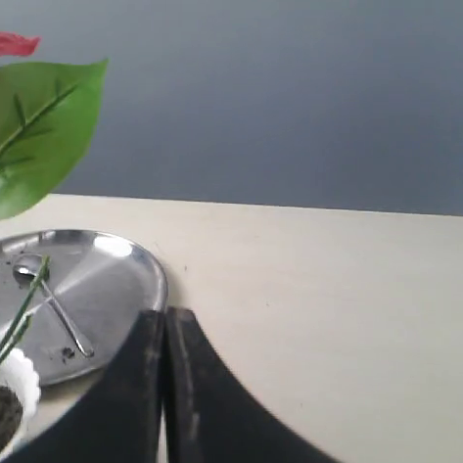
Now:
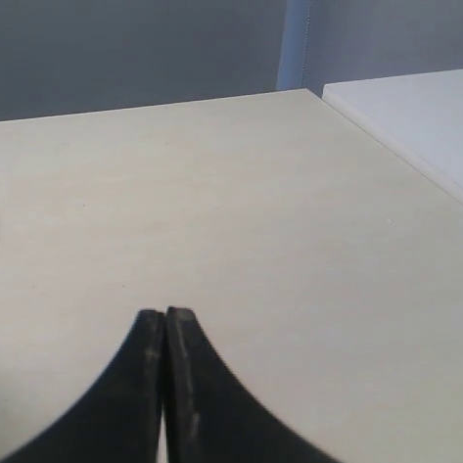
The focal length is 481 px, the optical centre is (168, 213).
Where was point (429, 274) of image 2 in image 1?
out of view
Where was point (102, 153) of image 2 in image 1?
[289, 253]
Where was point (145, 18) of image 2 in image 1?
[348, 120]
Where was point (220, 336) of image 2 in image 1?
out of view
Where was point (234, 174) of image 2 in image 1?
[429, 309]
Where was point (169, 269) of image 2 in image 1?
[349, 400]
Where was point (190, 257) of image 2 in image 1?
[372, 393]
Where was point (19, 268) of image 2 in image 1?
hidden
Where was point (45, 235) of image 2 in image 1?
[230, 327]
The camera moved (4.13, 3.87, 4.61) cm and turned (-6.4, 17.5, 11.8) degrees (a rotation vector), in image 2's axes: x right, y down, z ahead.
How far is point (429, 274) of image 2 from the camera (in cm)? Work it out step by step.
Same point in image 1: out of view, so can't triangulate
Depth by eye ≈ 37.3 cm
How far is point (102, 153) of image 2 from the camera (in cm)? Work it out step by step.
Same point in image 1: (289, 253)
Lens distortion: small
Corrected for the turn = (289, 253) rotated by (6.4, -17.5, -11.8) degrees = (140, 189)
Parallax in x = 140 - 102 = 38 px
Pixels from centre = 140 - 168 = -28 px
Depth = (focal length * move right - pixels from centre * move ahead) / parallax = (481 * 4.13 - (-28) * 4.61) / 38 = (1986.53 - (-129.08)) / 38 = 2115.61 / 38 = 55.7 cm
